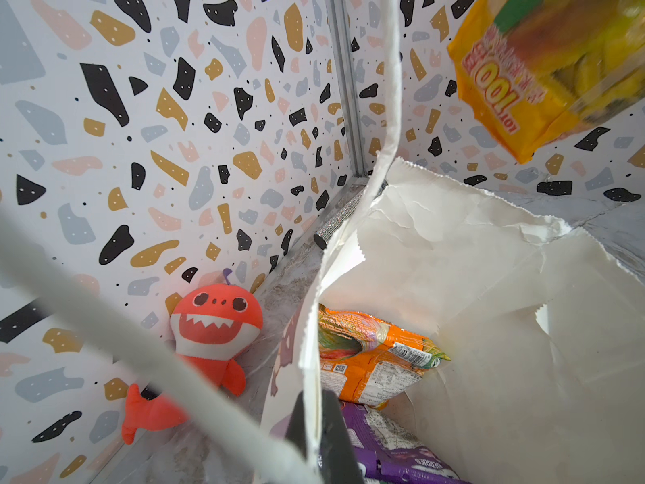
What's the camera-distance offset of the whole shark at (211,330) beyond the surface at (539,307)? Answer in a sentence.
Seen from the camera, the whole shark at (211,330) lies further off than the surface at (539,307) by about 18.0cm.

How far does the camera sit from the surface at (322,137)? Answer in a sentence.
The surface at (322,137) is at a depth of 63.9cm.

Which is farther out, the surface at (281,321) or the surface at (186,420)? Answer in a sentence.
Comparing the surface at (281,321) with the surface at (186,420), the object at greater depth is the surface at (281,321).

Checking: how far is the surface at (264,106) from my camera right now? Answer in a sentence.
The distance from the camera to the surface at (264,106) is 48.9cm.

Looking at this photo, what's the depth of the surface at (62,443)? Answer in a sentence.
Measured from the camera, the surface at (62,443) is 31.7cm away.

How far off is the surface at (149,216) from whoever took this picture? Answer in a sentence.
The surface at (149,216) has a depth from the camera of 36.1cm.

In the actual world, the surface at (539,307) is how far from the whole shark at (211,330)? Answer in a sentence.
The estimated distance from the whole shark at (211,330) to the surface at (539,307) is 35.2cm.

